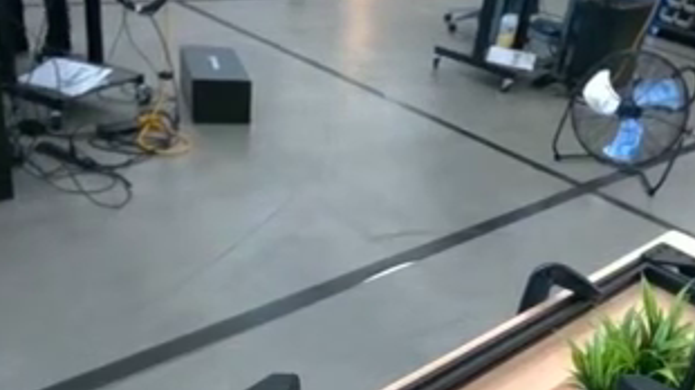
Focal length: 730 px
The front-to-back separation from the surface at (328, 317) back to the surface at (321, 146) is four feet.
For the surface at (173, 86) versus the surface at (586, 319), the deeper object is the surface at (173, 86).
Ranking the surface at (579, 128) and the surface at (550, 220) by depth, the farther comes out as the surface at (579, 128).
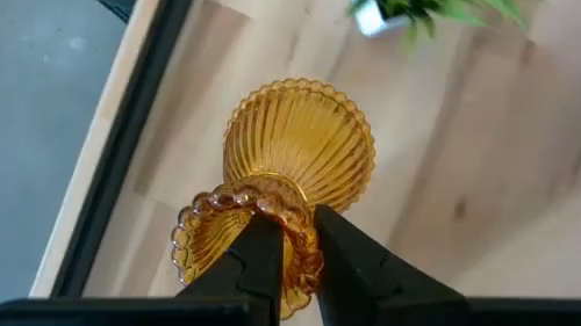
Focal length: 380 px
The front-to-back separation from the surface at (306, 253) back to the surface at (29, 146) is three feet.
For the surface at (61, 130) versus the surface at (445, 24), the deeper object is the surface at (61, 130).
